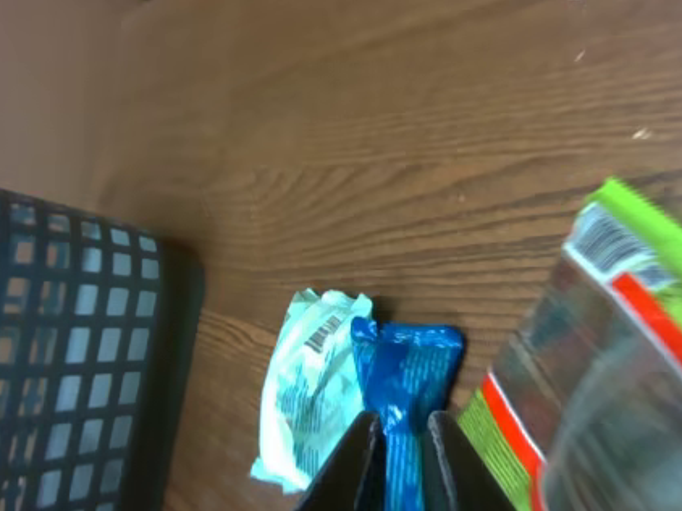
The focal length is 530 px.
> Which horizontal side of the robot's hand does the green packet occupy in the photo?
right
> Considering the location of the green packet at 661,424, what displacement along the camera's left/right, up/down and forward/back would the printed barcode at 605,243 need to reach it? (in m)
0.001 m to the right; 0.053 m down; 0.042 m back
